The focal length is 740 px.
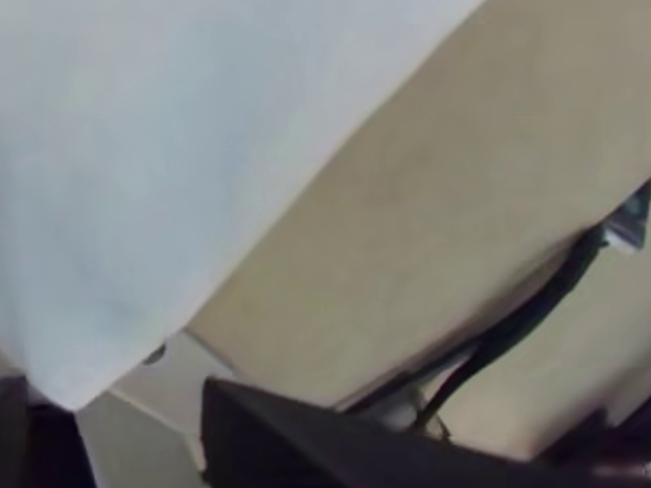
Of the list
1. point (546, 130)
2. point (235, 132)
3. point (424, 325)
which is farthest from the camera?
point (424, 325)

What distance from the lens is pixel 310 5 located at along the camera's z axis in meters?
0.127

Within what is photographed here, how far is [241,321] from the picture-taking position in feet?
0.608

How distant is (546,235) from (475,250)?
3.3 centimetres

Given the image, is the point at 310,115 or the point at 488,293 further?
the point at 488,293

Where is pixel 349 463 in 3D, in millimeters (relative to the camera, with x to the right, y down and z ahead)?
(3, 20, 66)

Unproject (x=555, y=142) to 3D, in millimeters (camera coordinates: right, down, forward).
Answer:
(65, -26, 198)

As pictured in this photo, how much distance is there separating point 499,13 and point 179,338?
10.4 cm

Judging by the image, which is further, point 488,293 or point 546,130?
point 488,293

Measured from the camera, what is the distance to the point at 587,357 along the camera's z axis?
0.374m

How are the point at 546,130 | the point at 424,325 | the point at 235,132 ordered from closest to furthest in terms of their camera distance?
the point at 235,132
the point at 546,130
the point at 424,325

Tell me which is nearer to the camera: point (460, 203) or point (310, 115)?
point (310, 115)

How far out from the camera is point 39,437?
15.2 centimetres

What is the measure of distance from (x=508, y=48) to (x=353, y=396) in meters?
0.134

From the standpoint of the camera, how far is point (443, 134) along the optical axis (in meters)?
0.171

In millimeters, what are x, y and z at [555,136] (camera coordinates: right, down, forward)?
(64, -28, 196)

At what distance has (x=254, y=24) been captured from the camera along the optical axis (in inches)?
4.86

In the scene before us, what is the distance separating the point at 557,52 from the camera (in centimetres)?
17.1

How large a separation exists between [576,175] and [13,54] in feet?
0.554

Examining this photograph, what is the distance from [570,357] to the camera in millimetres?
355

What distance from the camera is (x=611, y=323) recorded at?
35.3 cm

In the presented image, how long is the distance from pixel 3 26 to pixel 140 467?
0.363ft

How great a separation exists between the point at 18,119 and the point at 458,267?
0.144m
